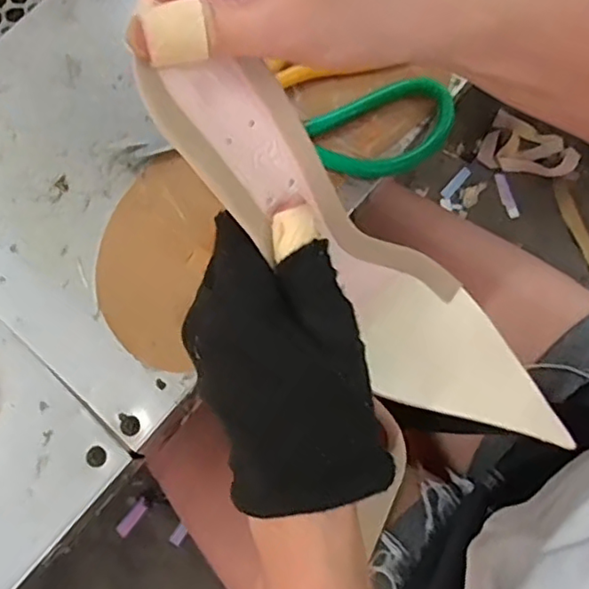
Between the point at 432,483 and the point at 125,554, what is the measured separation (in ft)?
2.254

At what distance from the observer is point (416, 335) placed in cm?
27.2

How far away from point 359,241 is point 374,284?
0.022 m

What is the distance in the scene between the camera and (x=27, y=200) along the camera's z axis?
13.16 inches

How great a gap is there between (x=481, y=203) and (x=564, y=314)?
0.686 meters

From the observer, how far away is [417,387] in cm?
26.3

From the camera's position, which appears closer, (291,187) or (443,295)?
(291,187)

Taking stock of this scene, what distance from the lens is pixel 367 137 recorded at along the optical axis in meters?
0.349

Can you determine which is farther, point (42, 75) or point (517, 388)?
point (42, 75)

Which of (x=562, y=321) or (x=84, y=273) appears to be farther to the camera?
(x=562, y=321)

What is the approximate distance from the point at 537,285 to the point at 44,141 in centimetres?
37.2

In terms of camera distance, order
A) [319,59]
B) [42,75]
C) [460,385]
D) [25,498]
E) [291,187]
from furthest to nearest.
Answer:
[42,75] > [25,498] > [460,385] > [291,187] > [319,59]

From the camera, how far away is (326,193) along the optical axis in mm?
249

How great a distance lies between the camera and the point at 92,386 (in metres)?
0.319

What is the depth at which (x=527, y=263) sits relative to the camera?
0.503m

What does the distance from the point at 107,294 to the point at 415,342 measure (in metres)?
0.168

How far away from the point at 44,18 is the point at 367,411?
1.016ft

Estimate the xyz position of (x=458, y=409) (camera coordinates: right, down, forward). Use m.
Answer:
(0.070, 0.048, 0.263)

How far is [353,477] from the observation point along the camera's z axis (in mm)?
223

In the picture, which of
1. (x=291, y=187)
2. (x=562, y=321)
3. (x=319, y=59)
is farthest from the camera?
(x=562, y=321)

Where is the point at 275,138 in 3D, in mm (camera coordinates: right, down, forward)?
(-7, -62, 233)

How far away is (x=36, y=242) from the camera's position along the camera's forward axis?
331 millimetres

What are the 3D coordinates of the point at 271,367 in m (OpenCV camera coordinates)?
(-0.009, 0.027, 0.224)
